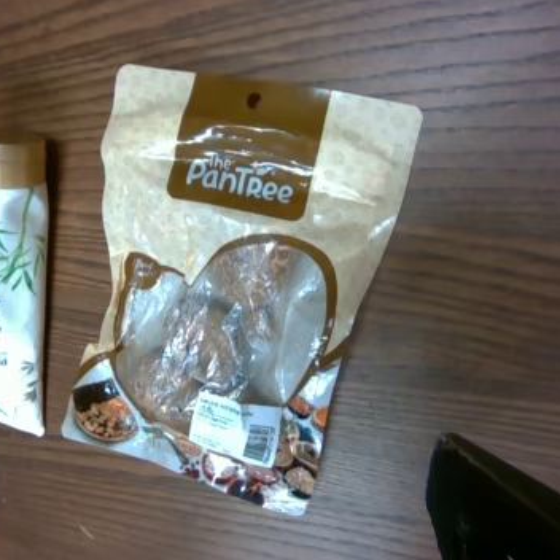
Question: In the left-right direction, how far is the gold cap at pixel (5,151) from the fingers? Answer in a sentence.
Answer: The TCP must translate sideways to align with the gold cap at pixel (5,151), by 114 mm left.

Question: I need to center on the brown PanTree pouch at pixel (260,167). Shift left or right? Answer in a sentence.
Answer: From the hand's current position, the brown PanTree pouch at pixel (260,167) is to the right.

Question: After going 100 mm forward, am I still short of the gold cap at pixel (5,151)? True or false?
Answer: true

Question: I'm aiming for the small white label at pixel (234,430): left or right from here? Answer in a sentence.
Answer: With respect to the fingers, the small white label at pixel (234,430) is located on the right.

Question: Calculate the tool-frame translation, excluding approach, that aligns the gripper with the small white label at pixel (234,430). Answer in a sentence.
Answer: The alignment correction needed for the small white label at pixel (234,430) in the gripper's own frame is 14 mm right and 127 mm down.

